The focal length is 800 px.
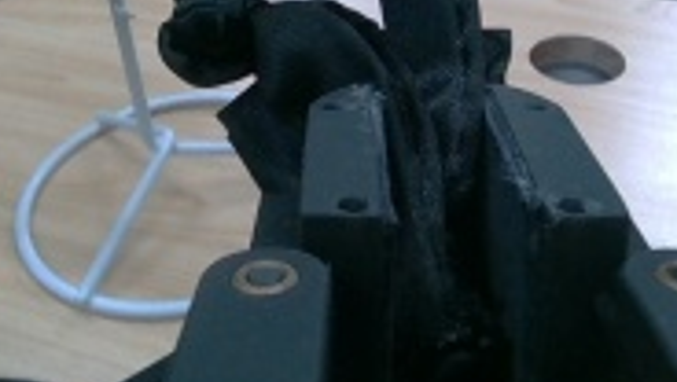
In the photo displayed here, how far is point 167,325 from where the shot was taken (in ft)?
0.954

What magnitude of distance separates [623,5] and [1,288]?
357 millimetres

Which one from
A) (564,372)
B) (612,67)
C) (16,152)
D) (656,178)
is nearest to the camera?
(564,372)

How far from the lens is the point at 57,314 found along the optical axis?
0.976 feet

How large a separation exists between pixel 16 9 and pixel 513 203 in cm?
46.3

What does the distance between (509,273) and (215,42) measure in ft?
0.243

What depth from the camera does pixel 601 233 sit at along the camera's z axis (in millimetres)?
75

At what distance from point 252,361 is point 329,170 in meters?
0.027

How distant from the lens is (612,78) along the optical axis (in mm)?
396

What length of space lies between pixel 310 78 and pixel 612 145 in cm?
27.1

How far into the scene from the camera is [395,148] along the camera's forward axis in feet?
0.318

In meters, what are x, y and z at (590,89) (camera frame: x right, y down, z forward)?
(0.125, -0.050, 0.389)

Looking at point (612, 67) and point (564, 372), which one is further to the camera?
point (612, 67)

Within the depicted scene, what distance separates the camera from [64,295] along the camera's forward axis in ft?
0.980

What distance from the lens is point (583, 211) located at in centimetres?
7.5

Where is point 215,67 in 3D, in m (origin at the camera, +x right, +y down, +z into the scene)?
(-0.022, -0.022, 0.141)

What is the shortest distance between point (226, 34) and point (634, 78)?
0.312 m

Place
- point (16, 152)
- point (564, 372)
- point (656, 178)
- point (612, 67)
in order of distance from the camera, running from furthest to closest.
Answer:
point (612, 67) > point (16, 152) > point (656, 178) > point (564, 372)

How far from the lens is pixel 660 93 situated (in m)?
0.384

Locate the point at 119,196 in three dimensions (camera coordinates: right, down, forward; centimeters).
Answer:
(-9.3, 0.2, 34.6)

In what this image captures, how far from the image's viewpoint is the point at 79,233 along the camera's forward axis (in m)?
0.329

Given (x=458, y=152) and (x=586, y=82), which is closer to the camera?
(x=458, y=152)

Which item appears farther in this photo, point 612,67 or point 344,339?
point 612,67
